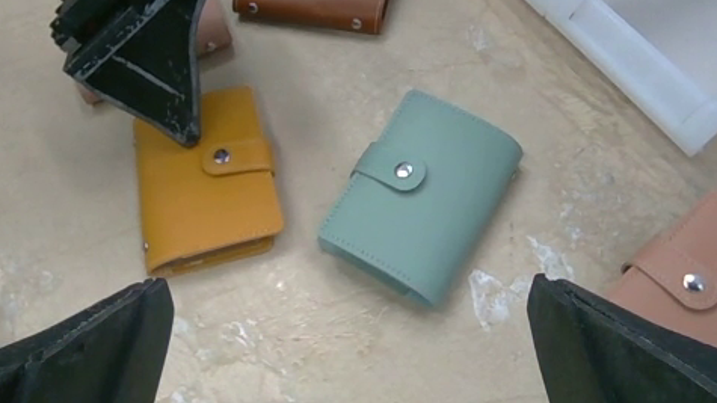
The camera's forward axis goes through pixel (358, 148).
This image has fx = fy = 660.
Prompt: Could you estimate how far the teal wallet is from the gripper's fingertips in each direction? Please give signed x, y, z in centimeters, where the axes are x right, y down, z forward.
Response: (3.0, -0.1, 20.0)

